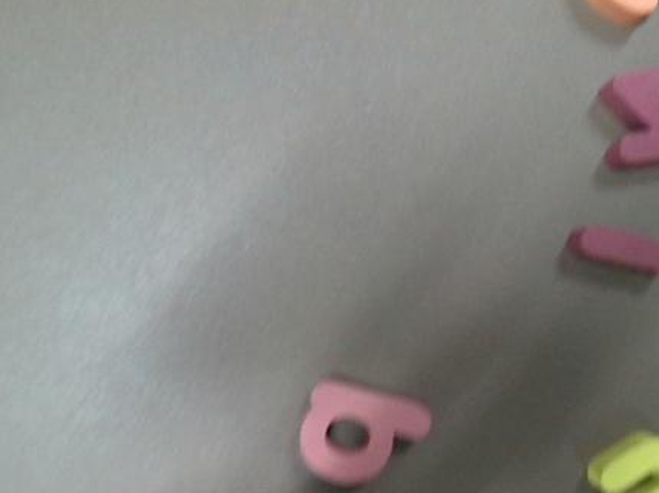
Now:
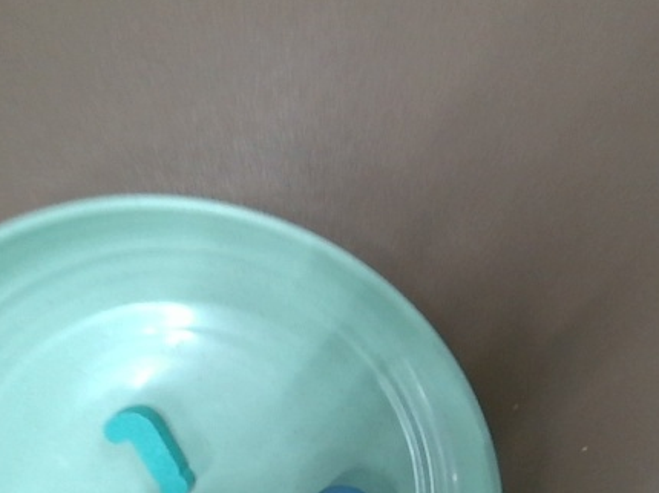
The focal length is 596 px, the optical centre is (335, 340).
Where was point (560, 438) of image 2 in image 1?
out of view
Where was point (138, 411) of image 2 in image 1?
out of view
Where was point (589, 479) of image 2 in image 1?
out of view
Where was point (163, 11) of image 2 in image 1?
out of view
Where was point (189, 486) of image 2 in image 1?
out of view
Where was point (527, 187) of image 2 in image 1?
out of view
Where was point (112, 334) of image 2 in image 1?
out of view
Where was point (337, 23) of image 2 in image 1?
out of view
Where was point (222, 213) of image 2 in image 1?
out of view
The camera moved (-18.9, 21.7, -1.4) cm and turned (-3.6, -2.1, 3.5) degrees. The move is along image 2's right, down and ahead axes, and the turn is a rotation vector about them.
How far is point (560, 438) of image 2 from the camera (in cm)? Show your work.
Match in image 1: out of view, so can't triangulate
Depth by eye ≈ 19.9 cm
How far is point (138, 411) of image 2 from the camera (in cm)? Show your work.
Match in image 1: out of view, so can't triangulate
Depth by eye ≈ 18.4 cm
